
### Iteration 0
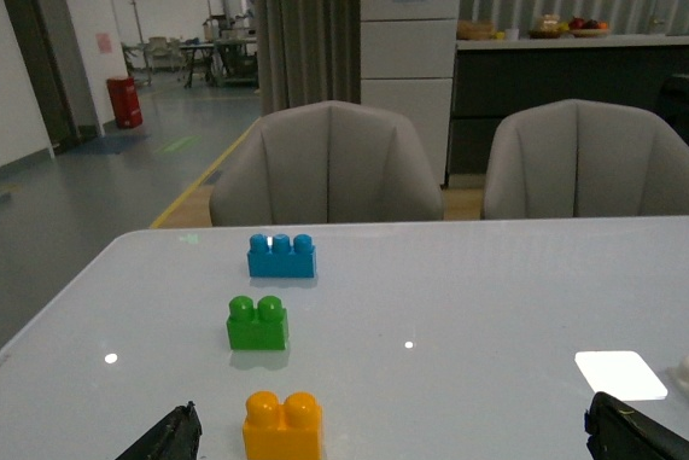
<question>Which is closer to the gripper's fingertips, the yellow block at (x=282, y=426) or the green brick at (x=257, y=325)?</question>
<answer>yellow block</answer>

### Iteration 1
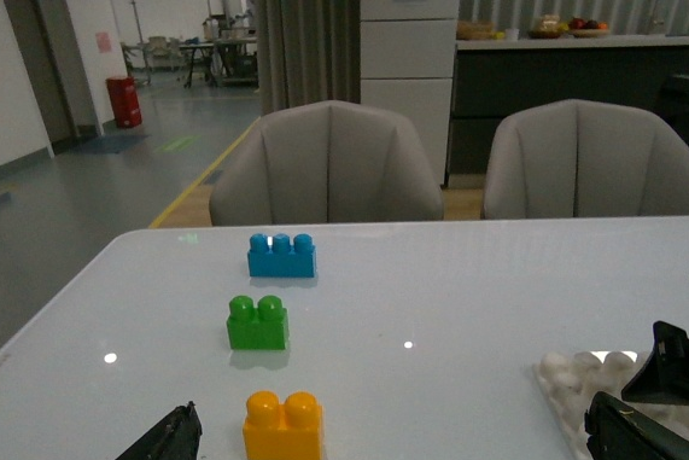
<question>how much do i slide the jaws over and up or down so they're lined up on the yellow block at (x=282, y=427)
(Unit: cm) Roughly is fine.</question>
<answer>left 5 and down 22</answer>
